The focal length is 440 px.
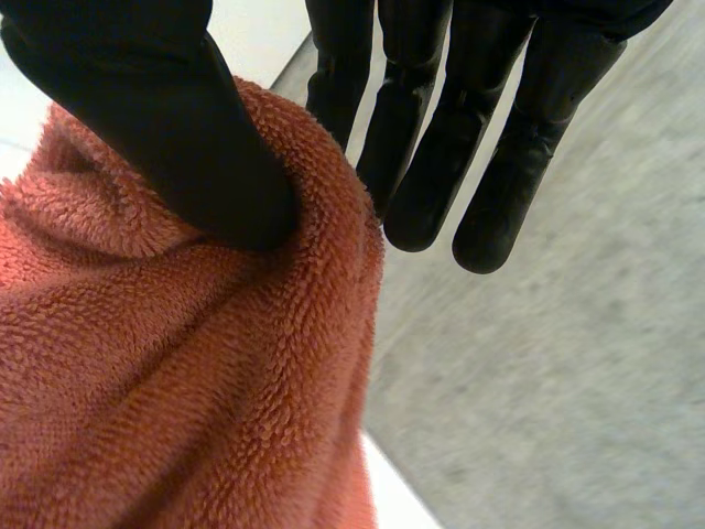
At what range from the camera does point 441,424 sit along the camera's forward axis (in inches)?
26.05

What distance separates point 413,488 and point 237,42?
2.760 feet

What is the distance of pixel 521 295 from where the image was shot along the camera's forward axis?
63.9 centimetres

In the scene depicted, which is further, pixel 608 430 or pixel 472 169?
pixel 472 169

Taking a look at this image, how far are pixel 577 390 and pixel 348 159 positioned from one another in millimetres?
537

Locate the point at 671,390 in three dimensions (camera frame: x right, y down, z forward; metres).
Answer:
(0.402, 0.162, 0.535)

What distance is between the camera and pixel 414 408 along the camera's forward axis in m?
0.686

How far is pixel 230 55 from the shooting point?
830mm

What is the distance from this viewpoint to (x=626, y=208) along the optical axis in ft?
1.942

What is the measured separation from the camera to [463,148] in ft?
0.443

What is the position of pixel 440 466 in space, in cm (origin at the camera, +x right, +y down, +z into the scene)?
(13.8, 31.1, 65.2)

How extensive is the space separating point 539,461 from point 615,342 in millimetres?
192

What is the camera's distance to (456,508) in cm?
63.1

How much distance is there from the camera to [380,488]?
0.609 meters

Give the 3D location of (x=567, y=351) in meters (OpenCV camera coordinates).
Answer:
(0.304, 0.125, 0.598)

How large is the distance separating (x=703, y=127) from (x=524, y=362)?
1.278ft

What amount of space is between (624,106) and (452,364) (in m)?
0.450

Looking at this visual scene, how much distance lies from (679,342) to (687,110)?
1.012 feet

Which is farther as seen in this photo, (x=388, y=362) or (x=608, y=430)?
(x=388, y=362)

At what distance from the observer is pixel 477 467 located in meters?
0.626
